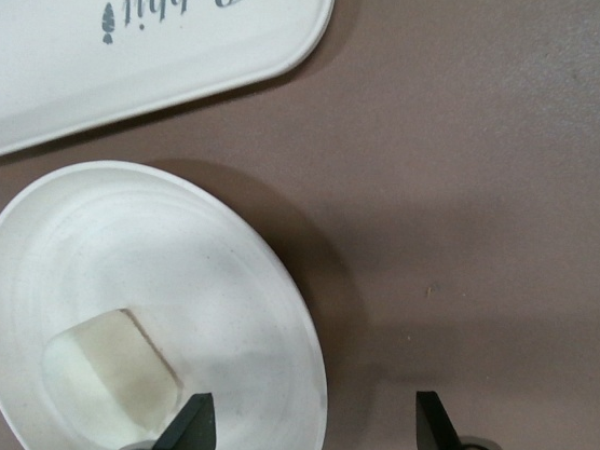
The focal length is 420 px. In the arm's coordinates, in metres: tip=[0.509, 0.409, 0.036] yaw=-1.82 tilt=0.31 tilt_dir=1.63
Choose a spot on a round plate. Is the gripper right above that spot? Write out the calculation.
Round plate: pixel (100, 236)
Spot straight below the gripper: (324, 391)
Offset right in the image ≈ -0.127 m
Offset up in the image ≈ 0.057 m
Image right, in the arm's axes = (cos(yaw), sin(yaw)) = (cos(-1.82), sin(-1.82)) = (-0.247, -0.969)
Image up, in the arm's axes = (-sin(yaw), cos(yaw)) = (0.969, -0.247)
Move = offset right × image right + offset up × image up = -0.127 × (-0.247, -0.969) + 0.057 × (0.969, -0.247) = (0.087, 0.109) m
Goal = tip + move = (0.509, 0.409) + (0.087, 0.109) = (0.596, 0.518) m
Distance to move = √(0.087² + 0.109²) = 0.139 m
Lined up (within 0.02 m)? 0.139 ≥ 0.02, so no
